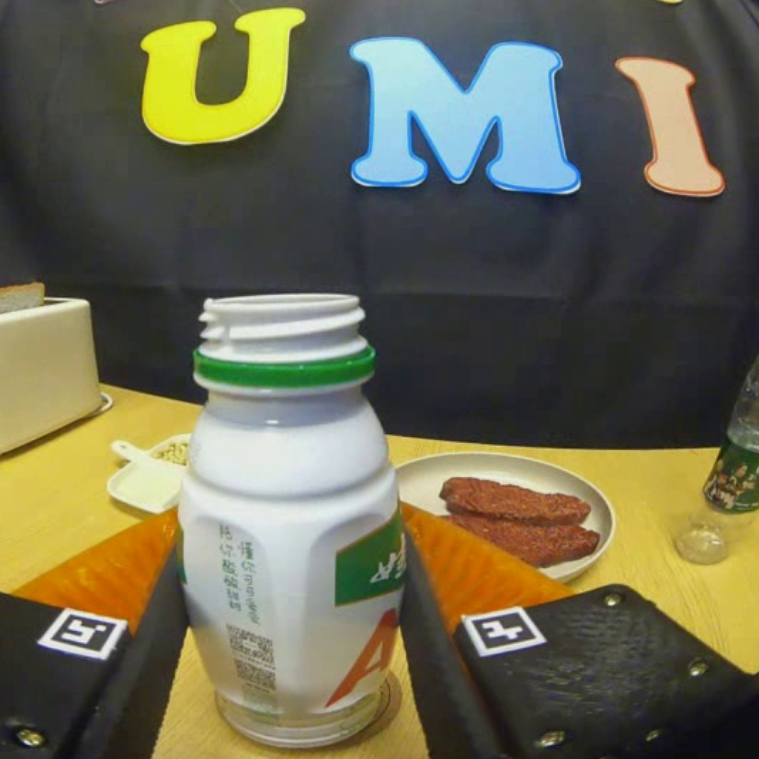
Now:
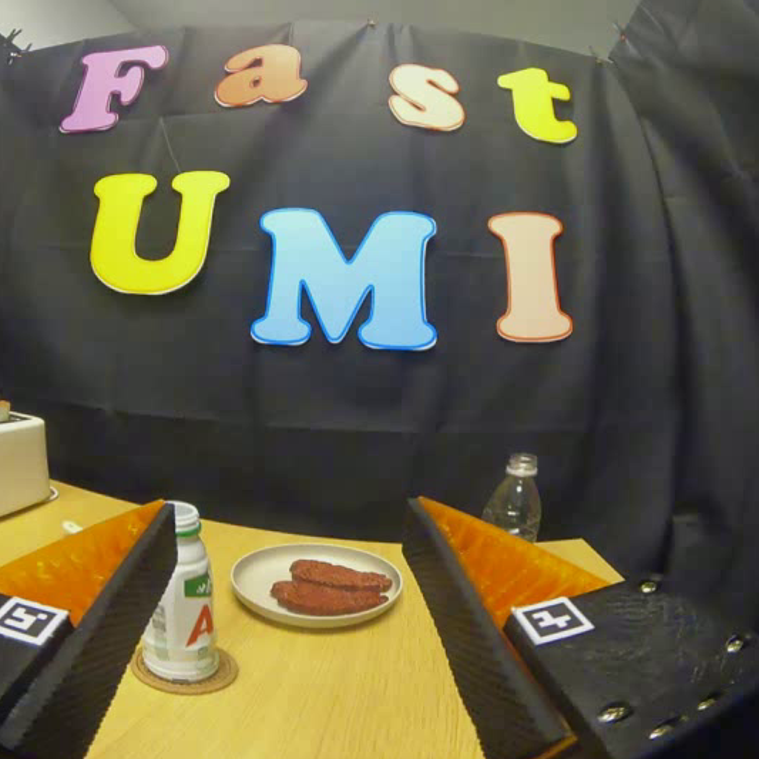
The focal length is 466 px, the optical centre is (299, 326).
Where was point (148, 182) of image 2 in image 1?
[206, 28]
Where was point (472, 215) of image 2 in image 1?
[596, 55]
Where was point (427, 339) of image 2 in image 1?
[570, 182]
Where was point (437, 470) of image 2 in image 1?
[584, 355]
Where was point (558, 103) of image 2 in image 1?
out of view
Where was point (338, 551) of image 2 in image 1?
[506, 463]
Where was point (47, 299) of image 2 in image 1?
[94, 171]
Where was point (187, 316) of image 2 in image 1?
[267, 164]
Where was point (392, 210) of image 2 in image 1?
[507, 40]
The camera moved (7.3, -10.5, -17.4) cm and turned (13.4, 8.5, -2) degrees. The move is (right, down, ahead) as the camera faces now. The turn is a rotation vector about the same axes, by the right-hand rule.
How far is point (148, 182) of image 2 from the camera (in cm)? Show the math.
Same point in image 1: (206, 28)
Lens distortion: too large to triangulate
Depth by eye ≈ 98.5 cm
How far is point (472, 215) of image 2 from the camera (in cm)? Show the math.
Same point in image 1: (596, 55)
Lens distortion: too large to triangulate
Depth by eye ≈ 84.9 cm
